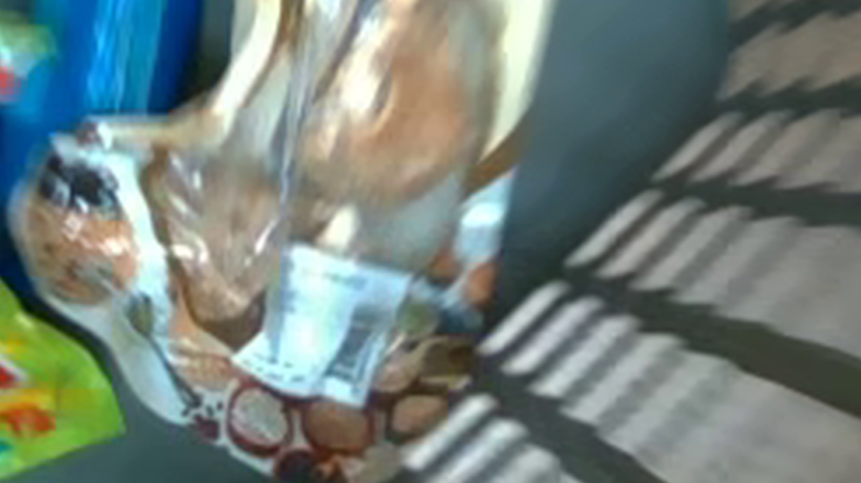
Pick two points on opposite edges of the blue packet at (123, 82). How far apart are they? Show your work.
Physical span ≈ 3.7 cm
Edge pixels: (45, 57), (175, 100)
Span in the image = sqrt((175 - 45)^2 + (100 - 57)^2) = 137 px
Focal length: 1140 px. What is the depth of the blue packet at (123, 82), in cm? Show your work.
Distance = focal length * physical span / span in the image = 1140 * 3.7 / 137 = 30.8 cm
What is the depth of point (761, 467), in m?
0.377
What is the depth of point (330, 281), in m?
0.305
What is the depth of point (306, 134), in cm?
30.0
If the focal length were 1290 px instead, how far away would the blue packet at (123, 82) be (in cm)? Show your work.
Distance = focal length * physical span / span in the image = 1290 * 3.7 / 137 = 34.8 cm
